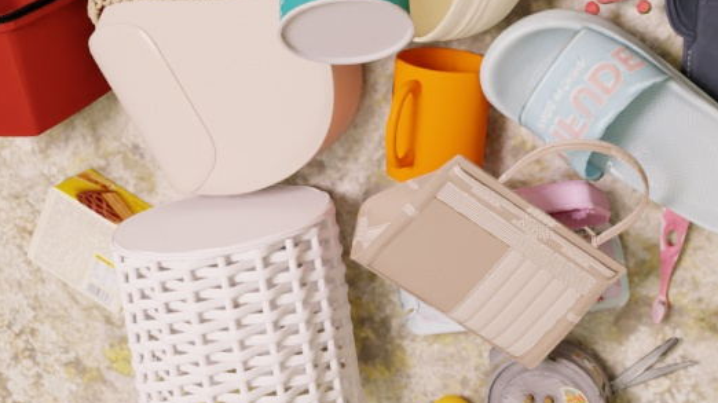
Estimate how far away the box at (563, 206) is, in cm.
102.5
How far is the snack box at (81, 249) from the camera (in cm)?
114.8
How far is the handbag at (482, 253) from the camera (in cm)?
92.0
